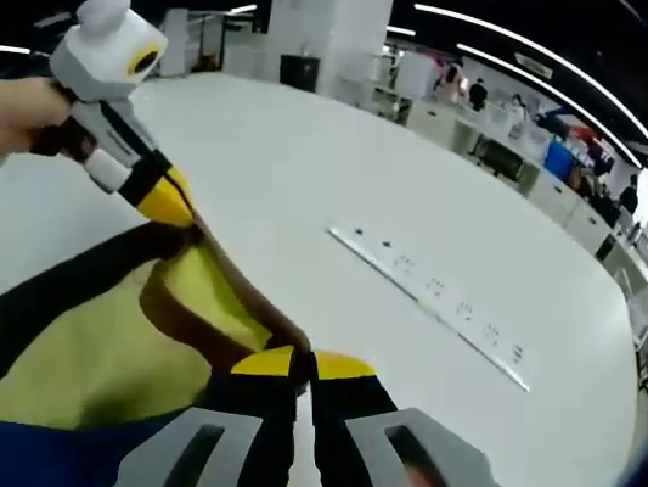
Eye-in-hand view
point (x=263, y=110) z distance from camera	64 cm
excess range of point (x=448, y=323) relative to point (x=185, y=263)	4 cm
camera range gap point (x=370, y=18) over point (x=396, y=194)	166 cm
